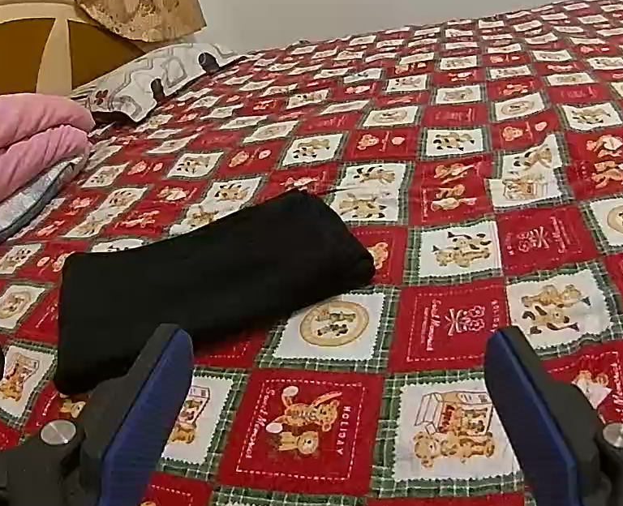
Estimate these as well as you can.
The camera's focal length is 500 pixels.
what depth is pixel column 101, row 51 at
=> roughly 1.402m
what depth is pixel column 79, row 305 at
=> roughly 0.419m
what depth is pixel column 566, row 190 at
=> roughly 0.451m
what depth is pixel column 546, row 458 at
=> roughly 0.082m
what depth is pixel column 470, row 72 at
=> roughly 0.844m
